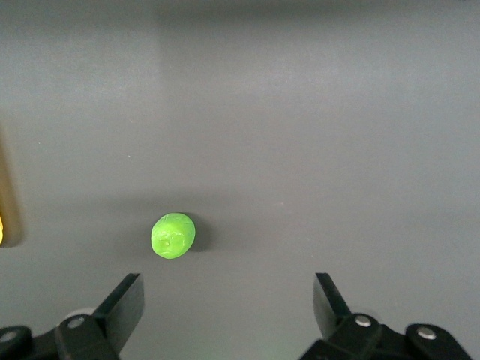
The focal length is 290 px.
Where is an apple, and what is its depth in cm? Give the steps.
Location: (174, 237)
Edges: (155, 252), (189, 218)
Size in pixels = √((189 - 155)² + (252 - 218)²) = 48 px
True size ≈ 8.4 cm
Distance = focal length × true size / size in pixels = 290 × 8.4 / 48 = 50.8 cm
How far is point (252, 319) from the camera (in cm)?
59.8
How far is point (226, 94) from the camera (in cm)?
49.8
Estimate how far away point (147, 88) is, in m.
0.50
